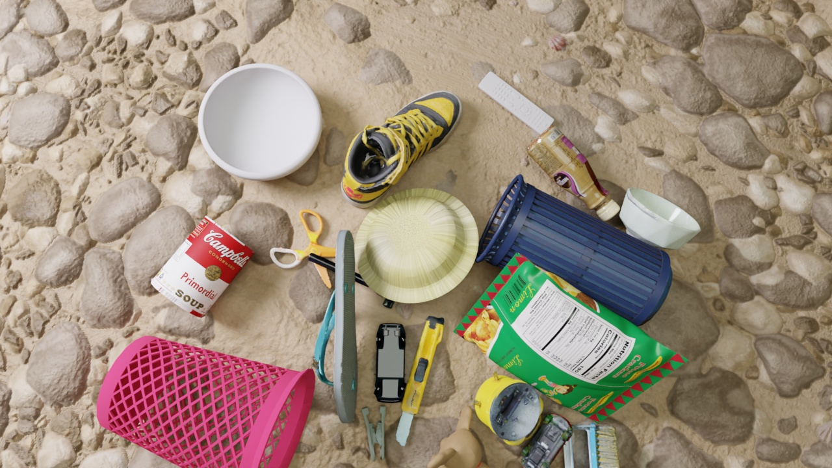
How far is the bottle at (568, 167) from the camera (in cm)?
91.6
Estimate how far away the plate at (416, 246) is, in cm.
85.7
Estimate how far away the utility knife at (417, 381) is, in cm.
86.9
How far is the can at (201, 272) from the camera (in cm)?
83.8
